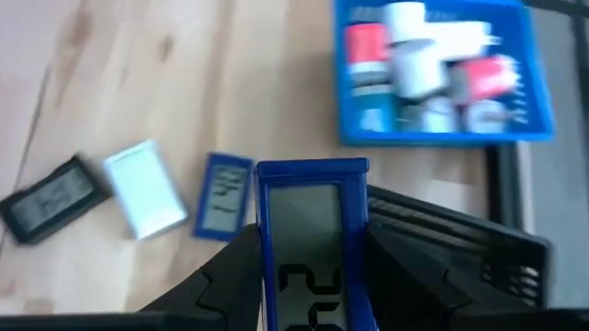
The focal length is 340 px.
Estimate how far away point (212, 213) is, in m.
0.24
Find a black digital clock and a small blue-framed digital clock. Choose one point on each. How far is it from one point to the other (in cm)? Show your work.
Black digital clock: at (43, 207), depth ~ 22.6 cm
Small blue-framed digital clock: at (222, 202), depth ~ 24.2 cm
Difference in the image plane ~ 11.7 cm
Depth difference = 24.2 - 22.6 = 1.6 cm
Straight-line distance = sqrt(difference in the image plane**2 + depth difference**2) = sqrt(11.7**2 + 1.6**2) = 11.8 cm
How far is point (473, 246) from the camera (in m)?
0.26
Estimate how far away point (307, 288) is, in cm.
10.0
